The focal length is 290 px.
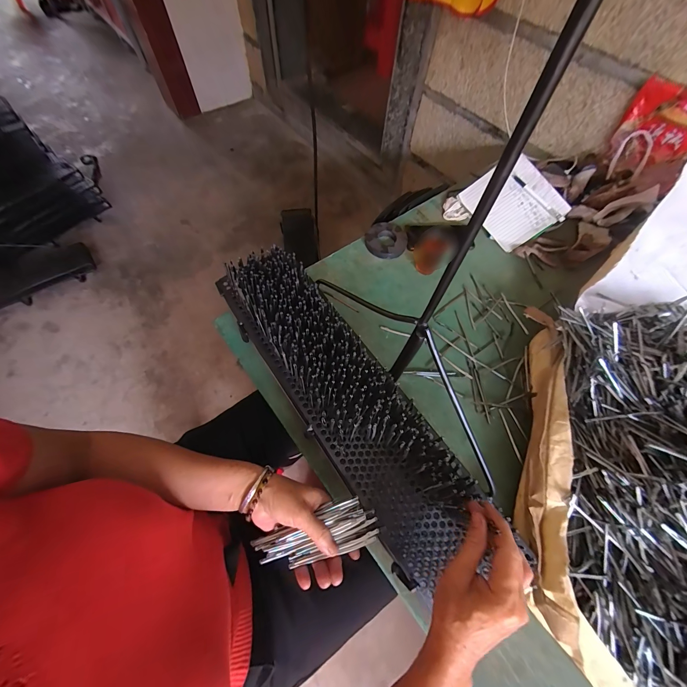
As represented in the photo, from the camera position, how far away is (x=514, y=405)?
0.533 m

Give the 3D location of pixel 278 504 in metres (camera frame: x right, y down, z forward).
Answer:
(-0.075, 0.185, 0.334)

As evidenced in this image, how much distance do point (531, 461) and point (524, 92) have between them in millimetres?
1015

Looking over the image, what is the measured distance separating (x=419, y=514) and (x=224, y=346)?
104.8 centimetres

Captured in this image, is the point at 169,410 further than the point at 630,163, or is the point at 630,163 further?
the point at 169,410

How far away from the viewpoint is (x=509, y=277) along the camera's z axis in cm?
65.9

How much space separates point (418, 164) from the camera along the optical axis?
1348 millimetres

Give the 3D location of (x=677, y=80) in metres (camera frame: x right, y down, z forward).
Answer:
(0.742, -0.586, 0.646)

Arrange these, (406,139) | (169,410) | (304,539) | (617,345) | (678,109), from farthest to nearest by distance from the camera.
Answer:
1. (406,139)
2. (169,410)
3. (678,109)
4. (617,345)
5. (304,539)

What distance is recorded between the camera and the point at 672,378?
43.5 centimetres

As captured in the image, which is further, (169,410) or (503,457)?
(169,410)

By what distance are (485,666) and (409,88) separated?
1605 mm

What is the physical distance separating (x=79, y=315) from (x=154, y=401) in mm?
618

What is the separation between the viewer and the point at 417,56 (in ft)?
3.423

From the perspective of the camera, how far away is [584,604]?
0.392 m

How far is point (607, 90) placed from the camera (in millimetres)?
732

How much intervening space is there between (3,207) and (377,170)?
177.3 centimetres

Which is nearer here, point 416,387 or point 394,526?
point 394,526

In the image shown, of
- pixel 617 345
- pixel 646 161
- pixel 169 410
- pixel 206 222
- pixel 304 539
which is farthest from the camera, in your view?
pixel 206 222

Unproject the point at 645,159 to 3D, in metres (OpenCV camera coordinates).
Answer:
(0.750, -0.458, 0.722)

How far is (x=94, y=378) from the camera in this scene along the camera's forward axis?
45.30 inches

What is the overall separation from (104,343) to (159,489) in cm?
120.8

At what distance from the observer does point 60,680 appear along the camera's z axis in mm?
171
